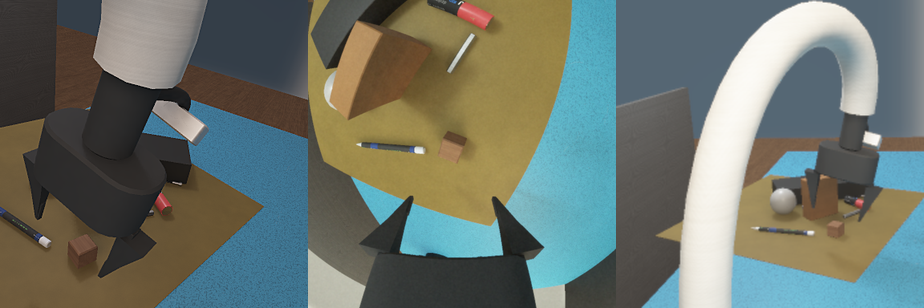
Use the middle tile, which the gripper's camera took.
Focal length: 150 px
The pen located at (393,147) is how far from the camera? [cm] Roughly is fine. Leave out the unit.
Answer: 19
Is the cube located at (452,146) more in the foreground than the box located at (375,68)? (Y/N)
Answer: N
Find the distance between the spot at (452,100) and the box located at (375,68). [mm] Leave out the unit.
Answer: 90
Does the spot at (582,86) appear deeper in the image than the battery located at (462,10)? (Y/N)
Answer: Y
